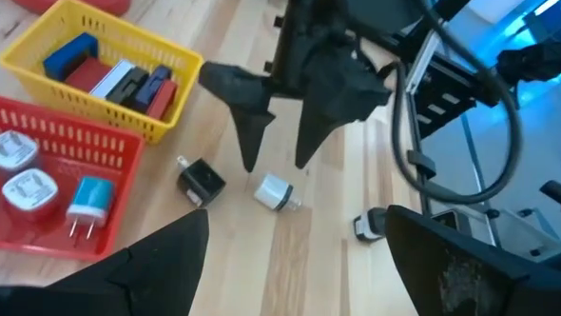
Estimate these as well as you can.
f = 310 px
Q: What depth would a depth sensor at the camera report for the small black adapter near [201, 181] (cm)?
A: Approximately 30.3 centimetres
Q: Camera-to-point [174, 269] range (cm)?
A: Approximately 7.5 centimetres
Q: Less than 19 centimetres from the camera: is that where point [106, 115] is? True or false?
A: False
